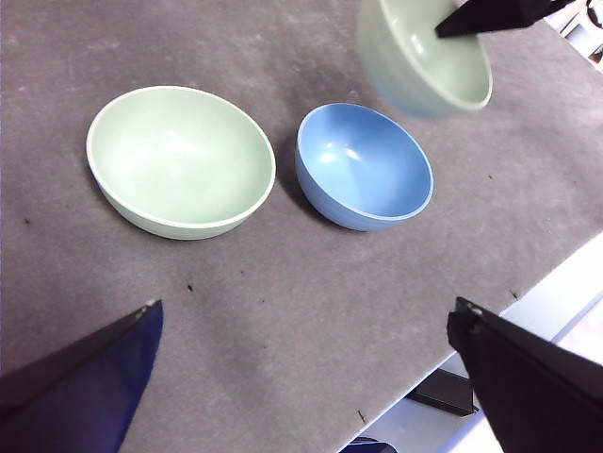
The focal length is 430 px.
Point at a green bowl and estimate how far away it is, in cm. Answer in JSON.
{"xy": [181, 159], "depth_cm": 37.7}
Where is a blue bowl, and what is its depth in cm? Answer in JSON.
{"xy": [365, 166], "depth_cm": 45.2}
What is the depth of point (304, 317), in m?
0.34
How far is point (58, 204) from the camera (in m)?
0.33
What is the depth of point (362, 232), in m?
0.42
